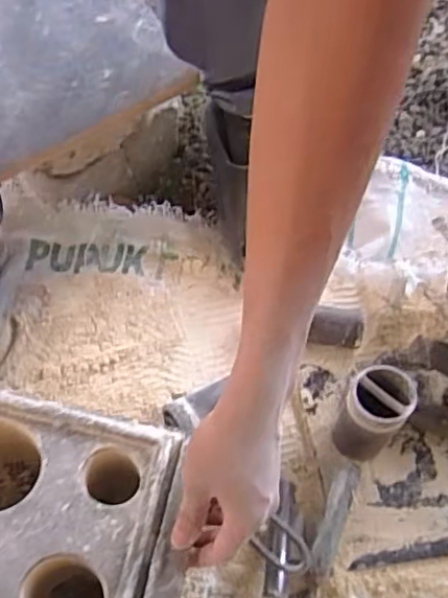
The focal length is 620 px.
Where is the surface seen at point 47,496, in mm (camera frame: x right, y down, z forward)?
(-131, 145, 427)

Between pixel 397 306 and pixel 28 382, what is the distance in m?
0.44

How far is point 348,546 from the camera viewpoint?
61.0cm

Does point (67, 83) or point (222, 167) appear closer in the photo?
point (67, 83)

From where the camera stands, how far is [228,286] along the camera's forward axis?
77.7 cm

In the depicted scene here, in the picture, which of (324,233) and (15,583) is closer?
(324,233)

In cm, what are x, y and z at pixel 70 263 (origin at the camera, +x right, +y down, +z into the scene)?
(-19.4, -3.9, 78.5)

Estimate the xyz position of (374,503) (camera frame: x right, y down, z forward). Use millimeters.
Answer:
(159, 217, 636)

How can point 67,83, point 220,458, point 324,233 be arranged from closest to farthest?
point 324,233 → point 220,458 → point 67,83

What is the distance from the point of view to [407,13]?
0.936 feet

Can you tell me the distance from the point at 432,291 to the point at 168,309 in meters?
0.32

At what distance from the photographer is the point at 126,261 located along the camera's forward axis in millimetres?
787

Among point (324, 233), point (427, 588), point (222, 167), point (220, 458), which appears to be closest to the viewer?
point (324, 233)

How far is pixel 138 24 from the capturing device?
29.55 inches

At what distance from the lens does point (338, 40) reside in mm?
290

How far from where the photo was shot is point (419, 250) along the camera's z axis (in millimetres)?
824

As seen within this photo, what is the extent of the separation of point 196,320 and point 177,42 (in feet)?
0.93

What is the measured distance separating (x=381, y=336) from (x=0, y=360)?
448 mm

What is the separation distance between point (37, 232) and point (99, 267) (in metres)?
0.08

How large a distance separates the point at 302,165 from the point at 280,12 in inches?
2.52

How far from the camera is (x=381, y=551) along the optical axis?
2.003 ft

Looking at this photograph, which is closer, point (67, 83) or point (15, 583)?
point (15, 583)

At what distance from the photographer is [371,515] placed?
0.63 meters
